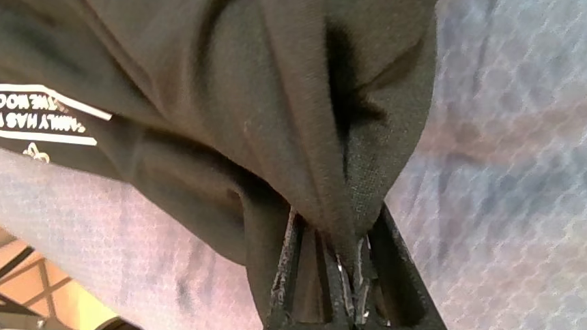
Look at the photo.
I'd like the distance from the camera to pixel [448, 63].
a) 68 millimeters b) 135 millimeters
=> b
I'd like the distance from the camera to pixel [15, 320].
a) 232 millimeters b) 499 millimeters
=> b
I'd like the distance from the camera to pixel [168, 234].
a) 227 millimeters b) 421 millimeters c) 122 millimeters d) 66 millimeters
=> a
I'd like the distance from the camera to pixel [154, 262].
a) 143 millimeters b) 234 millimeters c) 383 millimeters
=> b
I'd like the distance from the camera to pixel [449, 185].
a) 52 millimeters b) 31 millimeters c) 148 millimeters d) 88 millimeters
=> c
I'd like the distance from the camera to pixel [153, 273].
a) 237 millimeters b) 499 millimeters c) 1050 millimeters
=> a
